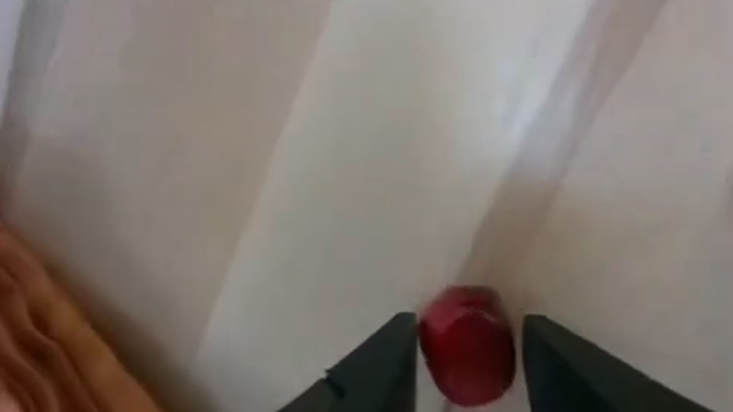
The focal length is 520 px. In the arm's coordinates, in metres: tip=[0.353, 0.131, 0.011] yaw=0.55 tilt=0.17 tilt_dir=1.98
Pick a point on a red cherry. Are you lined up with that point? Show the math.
Red cherry: pixel (468, 346)
Spot straight below the gripper: (472, 335)
Gap right in the picture ~ -0.002 m
Gap up in the picture ~ 0.001 m
Picture right, in the arm's axes = (cos(yaw), sin(yaw)) = (cos(0.55), sin(0.55)) = (0.853, 0.523)
Picture up, in the arm's axes = (-sin(yaw), cos(yaw)) = (-0.523, 0.853)
Move = gap right * picture right + gap up * picture up = -0.002 * (0.853, 0.523) + 0.001 * (-0.523, 0.853) = (-0.002, 0.000) m
Target = tip + move = (0.353, 0.131) + (-0.002, 0.000) = (0.351, 0.131) m
Distance to move = sqrt((-0.002)**2 + 0.000**2) = 0.002 m
Lined up (within 0.02 m)? 0.002 < 0.02, so yes
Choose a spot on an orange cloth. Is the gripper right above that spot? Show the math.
Orange cloth: pixel (83, 401)
Spot straight below the gripper: (472, 335)
Gap right in the picture ~ -0.079 m
Gap up in the picture ~ -0.010 m
Picture right, in the arm's axes = (cos(yaw), sin(yaw)) = (cos(0.55), sin(0.55)) = (0.853, 0.523)
Picture up, in the arm's axes = (-sin(yaw), cos(yaw)) = (-0.523, 0.853)
Move = gap right * picture right + gap up * picture up = -0.079 * (0.853, 0.523) + (-0.010) * (-0.523, 0.853) = (-0.062, -0.050) m
Target = tip + move = (0.353, 0.131) + (-0.062, -0.050) = (0.291, 0.081) m
Distance to move = sqrt((-0.062)**2 + (-0.050)**2) = 0.080 m
Lined up (within 0.02 m)? 0.080 >= 0.02, so no
